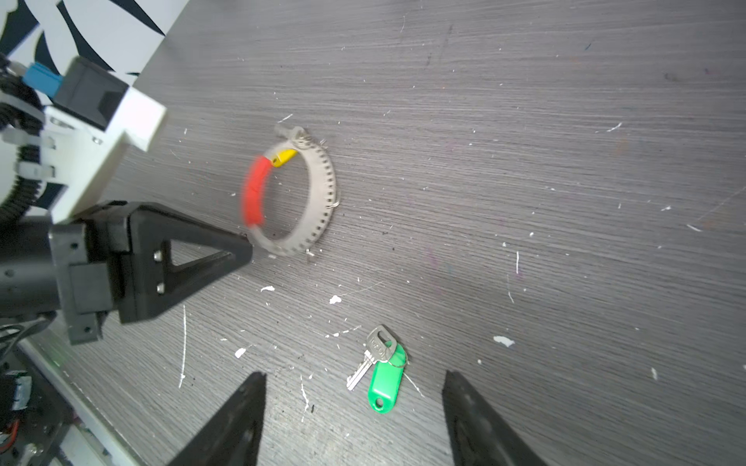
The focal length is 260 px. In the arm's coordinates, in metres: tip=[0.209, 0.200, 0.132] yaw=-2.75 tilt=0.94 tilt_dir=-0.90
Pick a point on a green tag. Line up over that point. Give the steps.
Green tag: pixel (387, 374)
Where the gripper would land: (410, 371)
Offset right in the picture ≈ -0.018 m
Offset up in the picture ≈ -0.001 m
Picture right, in the arm's axes = (cos(yaw), sin(yaw)) = (cos(-2.75), sin(-2.75)) = (-0.924, -0.382)
Picture up, in the arm's axes = (-sin(yaw), cos(yaw)) = (0.382, -0.924)
Move = offset right × picture right + offset up × picture up = -0.018 × (-0.924, -0.382) + (-0.001) × (0.382, -0.924) = (0.016, 0.008) m
Target = tip + move = (0.209, 0.200) + (0.016, 0.008) = (0.225, 0.208) m
Length of the move = √(0.016² + 0.008²) = 0.018 m
Lined up already (within 0.02 m)? 0.018 < 0.02, so yes
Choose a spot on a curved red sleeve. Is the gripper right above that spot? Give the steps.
Curved red sleeve: pixel (260, 169)
Where the gripper would land: (410, 371)
Offset right in the picture ≈ -0.163 m
Offset up in the picture ≈ 0.212 m
Picture right, in the arm's axes = (cos(yaw), sin(yaw)) = (cos(-2.75), sin(-2.75)) = (-0.924, -0.382)
Picture up, in the arm's axes = (-sin(yaw), cos(yaw)) = (0.382, -0.924)
Move = offset right × picture right + offset up × picture up = -0.163 × (-0.924, -0.382) + 0.212 × (0.382, -0.924) = (0.232, -0.134) m
Target = tip + move = (0.209, 0.200) + (0.232, -0.134) = (0.441, 0.066) m
Length of the move = √(0.232² + (-0.134)²) = 0.268 m
Lined up (within 0.02 m)? 0.268 ≥ 0.02, so no
